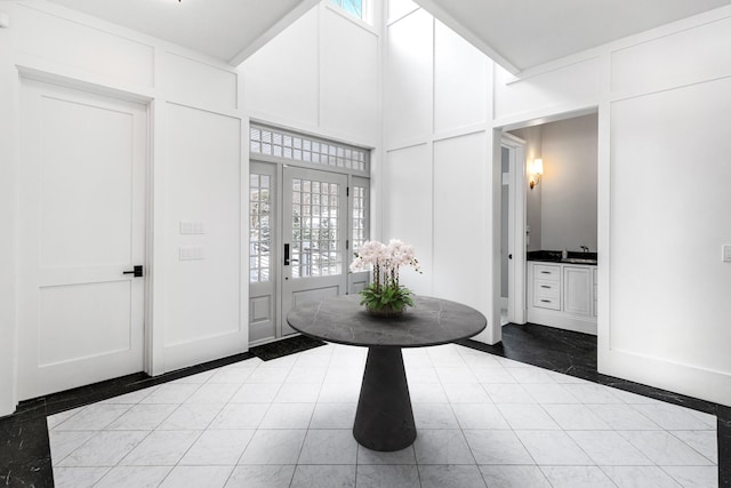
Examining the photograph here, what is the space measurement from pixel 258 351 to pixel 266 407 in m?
1.23

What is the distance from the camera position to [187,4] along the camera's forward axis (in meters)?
2.51

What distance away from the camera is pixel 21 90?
2.49 metres

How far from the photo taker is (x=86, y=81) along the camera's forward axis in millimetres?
2654

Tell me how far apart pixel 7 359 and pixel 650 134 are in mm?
5026

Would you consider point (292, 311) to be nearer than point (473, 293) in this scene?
Yes

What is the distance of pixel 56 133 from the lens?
8.66 ft

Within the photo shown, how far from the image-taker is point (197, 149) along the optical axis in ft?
10.6

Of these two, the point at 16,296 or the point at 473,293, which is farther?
the point at 473,293

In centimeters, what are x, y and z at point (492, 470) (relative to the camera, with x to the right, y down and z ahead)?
(67, 119, 184)

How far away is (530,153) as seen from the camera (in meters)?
4.94

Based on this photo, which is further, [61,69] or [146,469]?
[61,69]

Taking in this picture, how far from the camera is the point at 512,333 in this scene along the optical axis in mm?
4305

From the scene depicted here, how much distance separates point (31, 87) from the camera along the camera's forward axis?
253 centimetres

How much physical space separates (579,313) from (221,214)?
4306 mm

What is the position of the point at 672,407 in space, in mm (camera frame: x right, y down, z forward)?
(2202, 1173, 2510)

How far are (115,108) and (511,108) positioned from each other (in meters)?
3.67

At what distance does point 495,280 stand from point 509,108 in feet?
5.97

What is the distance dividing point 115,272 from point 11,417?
1.13m

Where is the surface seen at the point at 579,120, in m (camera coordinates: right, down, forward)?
(2.96, -1.70, 4.83)

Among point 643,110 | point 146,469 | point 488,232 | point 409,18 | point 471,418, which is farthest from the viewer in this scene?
point 409,18

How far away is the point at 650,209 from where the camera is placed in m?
2.84

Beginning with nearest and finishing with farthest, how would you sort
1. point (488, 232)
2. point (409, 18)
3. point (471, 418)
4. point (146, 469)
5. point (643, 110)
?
1. point (146, 469)
2. point (471, 418)
3. point (643, 110)
4. point (488, 232)
5. point (409, 18)
